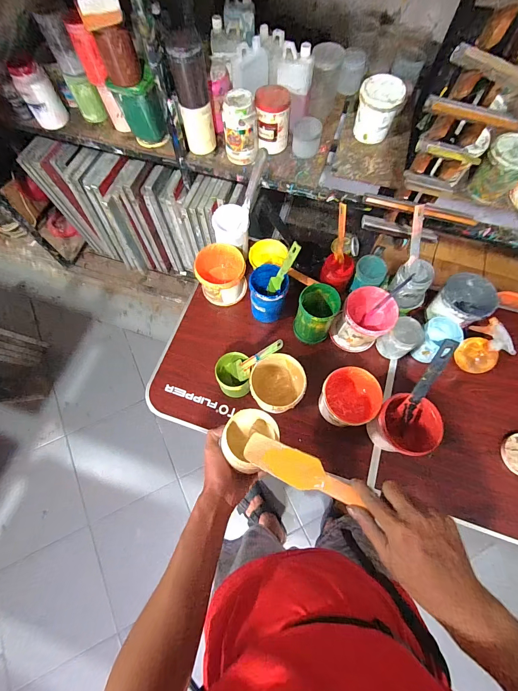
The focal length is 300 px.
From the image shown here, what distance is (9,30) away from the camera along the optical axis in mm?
815

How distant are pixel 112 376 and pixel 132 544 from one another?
753 mm

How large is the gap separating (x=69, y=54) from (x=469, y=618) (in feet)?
4.665

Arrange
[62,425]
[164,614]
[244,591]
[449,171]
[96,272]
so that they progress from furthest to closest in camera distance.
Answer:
1. [96,272]
2. [62,425]
3. [449,171]
4. [244,591]
5. [164,614]

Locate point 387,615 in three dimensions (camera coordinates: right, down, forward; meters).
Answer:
(0.162, 0.341, 0.385)

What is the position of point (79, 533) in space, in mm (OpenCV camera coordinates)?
(-742, 779, 1263)

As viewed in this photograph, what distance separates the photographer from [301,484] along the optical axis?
416 mm

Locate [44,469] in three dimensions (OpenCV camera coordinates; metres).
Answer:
(-0.963, 0.555, 1.367)

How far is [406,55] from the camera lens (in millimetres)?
983

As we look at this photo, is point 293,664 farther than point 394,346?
No

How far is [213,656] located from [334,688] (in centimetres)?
22.2

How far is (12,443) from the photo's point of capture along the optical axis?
4.646ft

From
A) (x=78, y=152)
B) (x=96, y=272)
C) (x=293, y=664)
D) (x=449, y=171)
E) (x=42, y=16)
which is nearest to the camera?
(x=293, y=664)

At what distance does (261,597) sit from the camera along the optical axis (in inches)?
16.87

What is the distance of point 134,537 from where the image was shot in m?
1.255

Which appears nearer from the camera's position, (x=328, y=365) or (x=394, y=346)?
(x=394, y=346)

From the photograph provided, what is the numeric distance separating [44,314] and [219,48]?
4.835ft

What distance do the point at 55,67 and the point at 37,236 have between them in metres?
0.720

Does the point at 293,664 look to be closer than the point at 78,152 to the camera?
Yes

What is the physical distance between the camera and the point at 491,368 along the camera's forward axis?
772 mm

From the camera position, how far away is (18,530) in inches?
49.76

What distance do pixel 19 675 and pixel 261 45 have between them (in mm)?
2195

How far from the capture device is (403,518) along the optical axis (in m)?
0.331
